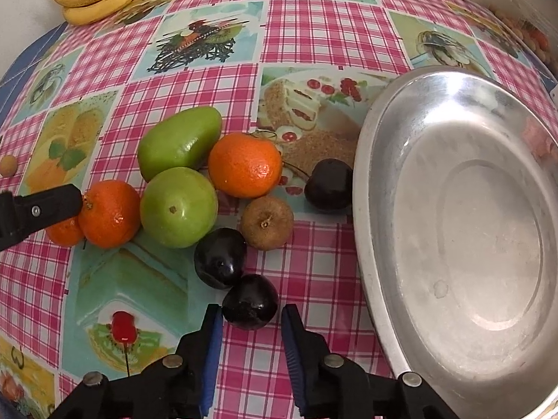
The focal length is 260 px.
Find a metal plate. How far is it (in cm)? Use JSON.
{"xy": [472, 233], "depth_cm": 11.9}
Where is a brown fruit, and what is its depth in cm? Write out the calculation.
Location: (268, 217)
Edge pixels: (260, 250), (273, 196)
Span in pixels = √((273 − 260)² + (250 − 196)²) = 56 px
Actual span ≈ 2.6 cm
Depth = focal length × actual span / span in pixels = 260 × 2.6 / 56 = 12.1 cm
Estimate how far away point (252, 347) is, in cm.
13.0
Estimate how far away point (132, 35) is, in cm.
21.3
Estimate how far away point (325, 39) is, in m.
0.17
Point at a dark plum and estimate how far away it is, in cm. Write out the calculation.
Location: (220, 252)
Edge pixels: (214, 287), (224, 227)
Span in pixels = √((224 − 214)² + (287 − 227)²) = 61 px
Actual span ≈ 2.9 cm
Depth = focal length × actual span / span in pixels = 260 × 2.9 / 61 = 12.4 cm
